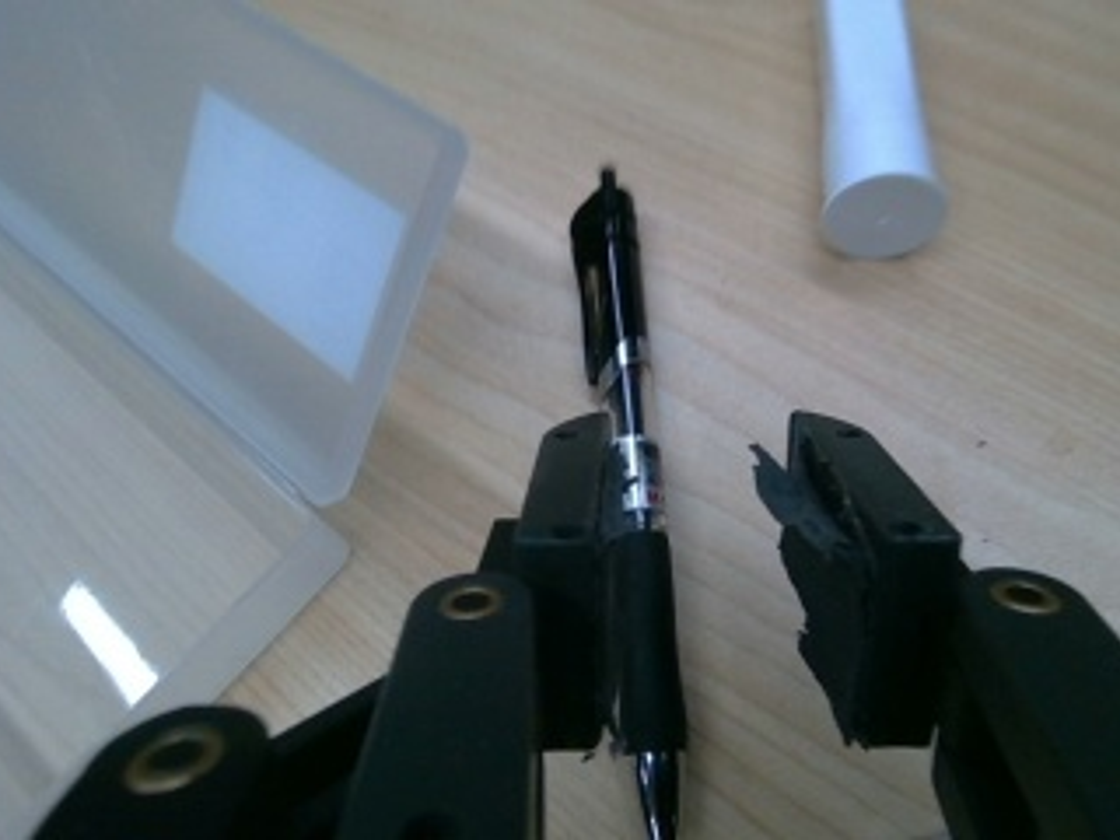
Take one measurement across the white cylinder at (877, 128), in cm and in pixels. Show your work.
True span ≈ 2.2 cm
Edges: (825, 130), (927, 128)
Span in the image = sqrt((927 - 825)^2 + (130 - 128)^2) = 102 px
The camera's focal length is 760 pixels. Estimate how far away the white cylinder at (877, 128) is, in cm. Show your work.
Distance from the camera = focal length * true span / span in the image = 760 * 2.2 / 102 = 16.4 cm
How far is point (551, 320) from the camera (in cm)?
17.8
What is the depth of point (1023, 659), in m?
0.061
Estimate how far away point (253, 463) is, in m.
0.165
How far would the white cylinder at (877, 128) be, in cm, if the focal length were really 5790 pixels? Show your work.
Distance from the camera = focal length * true span / span in the image = 5790 * 2.2 / 102 = 124.9 cm
